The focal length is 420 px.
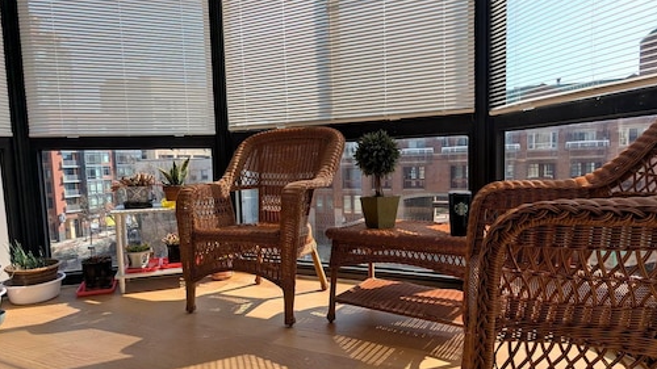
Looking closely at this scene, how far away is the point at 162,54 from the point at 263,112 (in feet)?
2.63

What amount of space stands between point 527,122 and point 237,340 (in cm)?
171

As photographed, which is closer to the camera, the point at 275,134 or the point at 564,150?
the point at 564,150

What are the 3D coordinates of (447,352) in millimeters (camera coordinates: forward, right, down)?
(1675, 481, 681)

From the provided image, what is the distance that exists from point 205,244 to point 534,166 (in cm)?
173

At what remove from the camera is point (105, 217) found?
2.95 meters

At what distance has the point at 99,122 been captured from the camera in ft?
9.29

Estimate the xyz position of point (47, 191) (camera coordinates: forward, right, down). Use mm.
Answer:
(2857, -1907, 47)

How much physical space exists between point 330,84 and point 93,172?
1740mm

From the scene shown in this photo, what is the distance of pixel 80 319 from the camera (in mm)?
2144

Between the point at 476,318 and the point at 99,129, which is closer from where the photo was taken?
the point at 476,318

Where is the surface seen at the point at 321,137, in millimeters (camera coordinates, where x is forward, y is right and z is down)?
(2498, -43, -279)

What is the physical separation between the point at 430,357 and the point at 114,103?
8.31 feet

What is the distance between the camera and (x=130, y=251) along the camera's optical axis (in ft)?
8.69

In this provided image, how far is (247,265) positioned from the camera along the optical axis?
83.7 inches

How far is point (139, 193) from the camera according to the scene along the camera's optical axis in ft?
8.55

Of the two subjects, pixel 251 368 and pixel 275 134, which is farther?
pixel 275 134

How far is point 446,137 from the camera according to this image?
2.39m

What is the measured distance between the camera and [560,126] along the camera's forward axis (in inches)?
77.3

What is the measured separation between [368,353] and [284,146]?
1416 mm

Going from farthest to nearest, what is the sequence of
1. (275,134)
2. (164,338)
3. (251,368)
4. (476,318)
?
(275,134) > (164,338) > (251,368) > (476,318)

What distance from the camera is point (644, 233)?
2.56ft

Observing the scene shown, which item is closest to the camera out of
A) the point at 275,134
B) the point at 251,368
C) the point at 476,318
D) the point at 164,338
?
the point at 476,318
